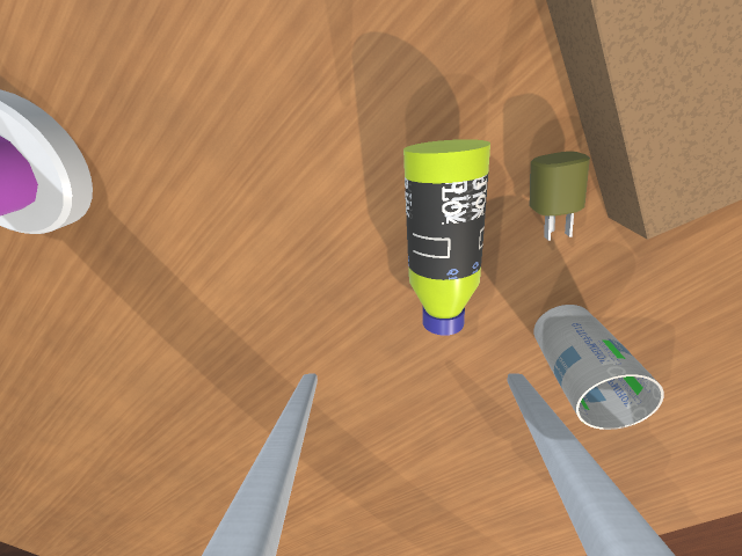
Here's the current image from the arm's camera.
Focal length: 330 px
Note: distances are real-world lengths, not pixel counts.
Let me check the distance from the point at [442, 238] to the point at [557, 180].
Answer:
72 millimetres
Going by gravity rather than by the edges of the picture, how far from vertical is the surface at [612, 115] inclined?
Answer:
1 deg
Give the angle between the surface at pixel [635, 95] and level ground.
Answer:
0 deg
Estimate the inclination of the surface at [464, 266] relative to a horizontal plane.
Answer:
22 deg
